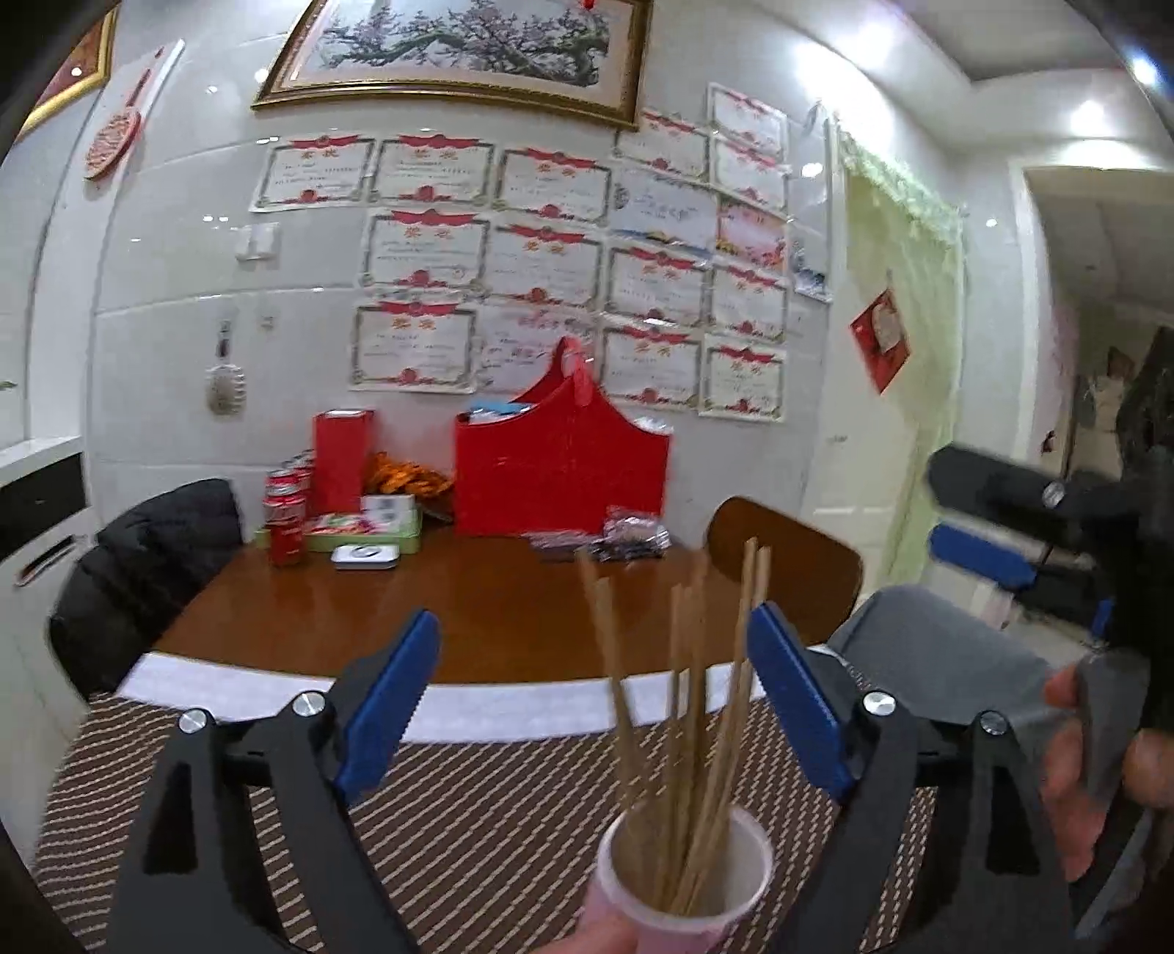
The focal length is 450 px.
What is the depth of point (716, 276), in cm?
102.4
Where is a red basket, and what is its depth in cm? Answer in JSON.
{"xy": [548, 468], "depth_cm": 81.2}
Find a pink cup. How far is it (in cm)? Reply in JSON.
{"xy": [748, 859], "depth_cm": 15.3}
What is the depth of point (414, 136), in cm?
71.7
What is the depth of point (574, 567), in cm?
72.0
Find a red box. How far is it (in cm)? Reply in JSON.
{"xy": [344, 435], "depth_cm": 73.6}
